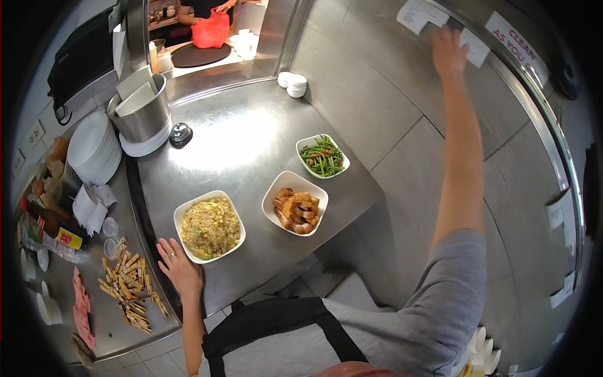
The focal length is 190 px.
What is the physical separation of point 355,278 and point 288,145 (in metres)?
0.75

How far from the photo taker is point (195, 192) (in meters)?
0.45

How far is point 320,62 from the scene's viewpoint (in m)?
0.62

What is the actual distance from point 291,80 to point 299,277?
1224mm

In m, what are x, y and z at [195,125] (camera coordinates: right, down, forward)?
(-0.371, -0.228, 0.549)

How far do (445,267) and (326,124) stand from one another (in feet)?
2.27

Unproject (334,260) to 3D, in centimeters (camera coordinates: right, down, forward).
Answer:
(18.9, 43.1, 117.0)

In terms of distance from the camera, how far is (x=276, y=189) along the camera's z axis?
1.611 ft

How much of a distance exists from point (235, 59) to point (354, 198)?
96.4cm

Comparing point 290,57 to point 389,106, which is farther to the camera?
point 290,57

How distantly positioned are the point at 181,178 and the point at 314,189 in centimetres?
37.3

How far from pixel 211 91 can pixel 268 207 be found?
55.4cm

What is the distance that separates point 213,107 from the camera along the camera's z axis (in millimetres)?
603

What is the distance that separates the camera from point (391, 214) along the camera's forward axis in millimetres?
686

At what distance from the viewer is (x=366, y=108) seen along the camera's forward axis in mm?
575

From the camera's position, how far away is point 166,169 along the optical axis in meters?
0.45

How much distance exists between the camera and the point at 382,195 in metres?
0.68

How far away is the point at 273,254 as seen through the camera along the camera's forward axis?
451mm

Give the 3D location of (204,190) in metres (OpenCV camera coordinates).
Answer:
(-0.266, -0.008, 0.462)
